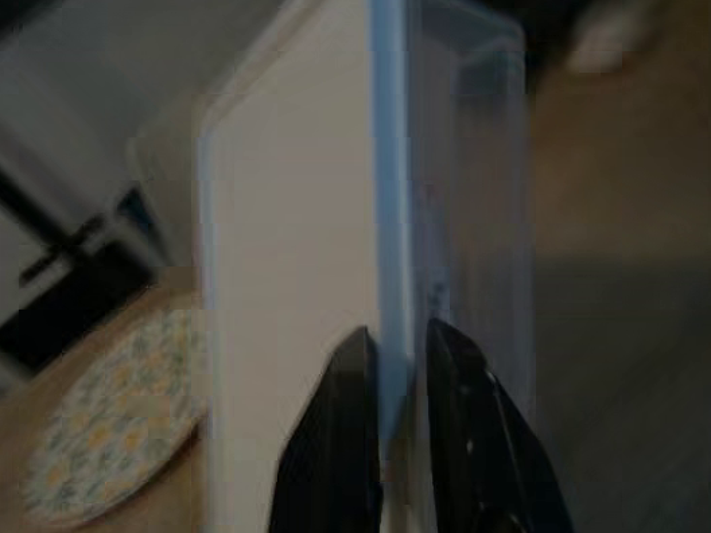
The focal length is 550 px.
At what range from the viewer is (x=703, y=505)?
0.555 ft

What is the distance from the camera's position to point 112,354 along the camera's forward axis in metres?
0.502

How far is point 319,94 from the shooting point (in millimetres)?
154

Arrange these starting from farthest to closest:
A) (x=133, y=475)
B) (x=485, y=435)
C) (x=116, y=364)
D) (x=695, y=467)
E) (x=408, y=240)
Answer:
(x=116, y=364)
(x=133, y=475)
(x=695, y=467)
(x=408, y=240)
(x=485, y=435)

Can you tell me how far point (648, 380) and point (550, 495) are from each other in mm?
171

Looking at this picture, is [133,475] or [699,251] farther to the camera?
[133,475]

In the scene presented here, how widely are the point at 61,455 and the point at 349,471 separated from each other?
427 millimetres

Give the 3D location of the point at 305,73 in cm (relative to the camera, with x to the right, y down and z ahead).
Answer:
(-1.5, -5.8, 16.5)

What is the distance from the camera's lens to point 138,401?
0.412 meters

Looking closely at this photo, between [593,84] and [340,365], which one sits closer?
[340,365]

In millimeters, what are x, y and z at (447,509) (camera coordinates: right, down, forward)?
(13, 35, 77)

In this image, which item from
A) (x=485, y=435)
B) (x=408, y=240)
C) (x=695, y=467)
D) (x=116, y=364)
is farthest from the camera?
(x=116, y=364)

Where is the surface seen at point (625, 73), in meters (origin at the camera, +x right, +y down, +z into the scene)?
(0.198, -0.142, 0.396)

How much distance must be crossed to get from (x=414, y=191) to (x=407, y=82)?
2.4cm

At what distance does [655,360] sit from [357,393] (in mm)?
179

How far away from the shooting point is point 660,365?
0.700 feet

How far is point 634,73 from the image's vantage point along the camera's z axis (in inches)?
15.34

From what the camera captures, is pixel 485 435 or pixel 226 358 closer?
pixel 485 435

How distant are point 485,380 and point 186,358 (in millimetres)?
370

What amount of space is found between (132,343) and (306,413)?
0.452 meters

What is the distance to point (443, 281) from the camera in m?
0.141

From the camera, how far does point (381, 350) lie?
104 mm

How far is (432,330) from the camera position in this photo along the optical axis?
0.104 metres
